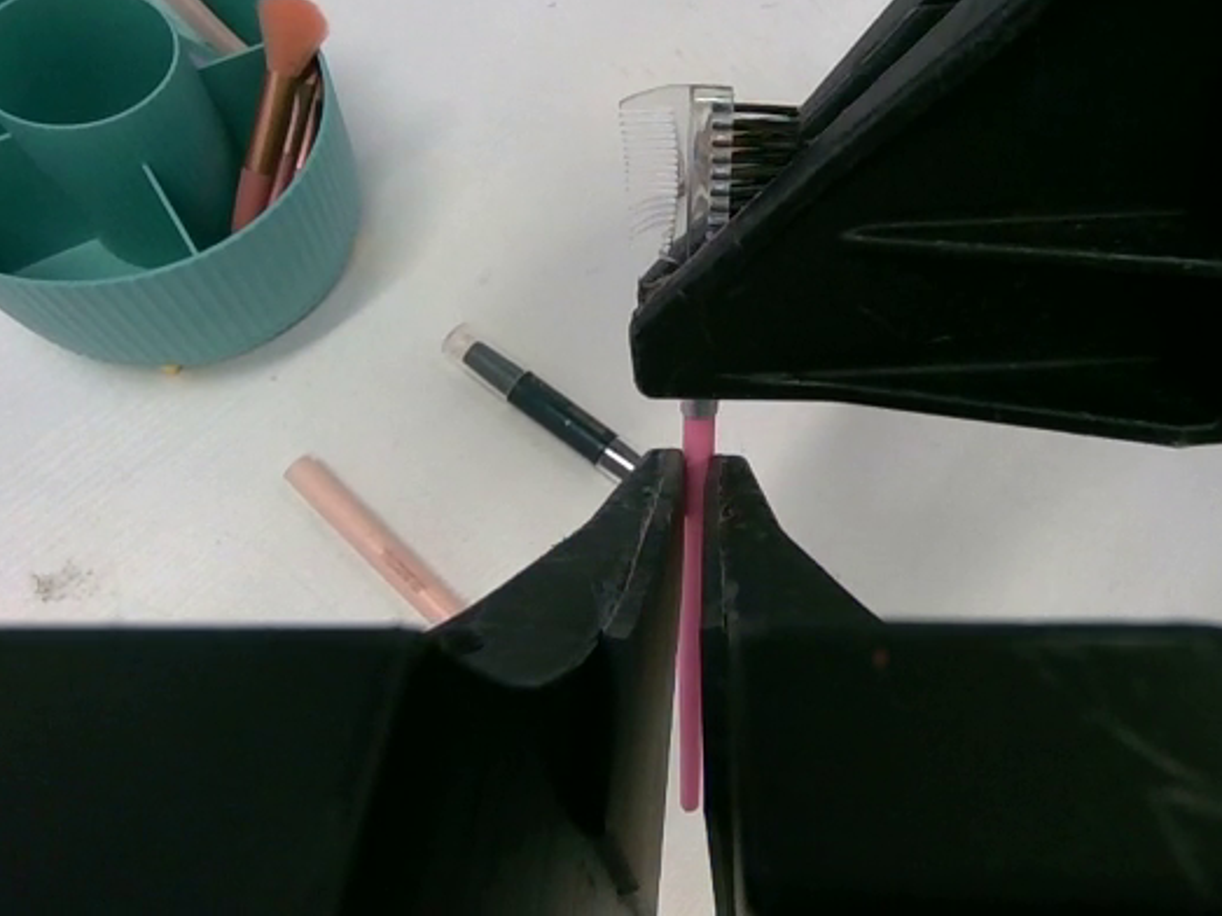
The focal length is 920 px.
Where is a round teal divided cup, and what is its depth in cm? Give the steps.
Location: (216, 274)
Edge pixels: (177, 24), (177, 365)
Size in pixels = 365 - 24 = 341 px
Physical size ~ 12.7 cm
Distance from the camera = focal length * physical size / size in pixels = 920 * 12.7 / 341 = 34.3 cm
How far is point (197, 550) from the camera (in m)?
0.35
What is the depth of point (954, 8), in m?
0.11
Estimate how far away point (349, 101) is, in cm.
44.6
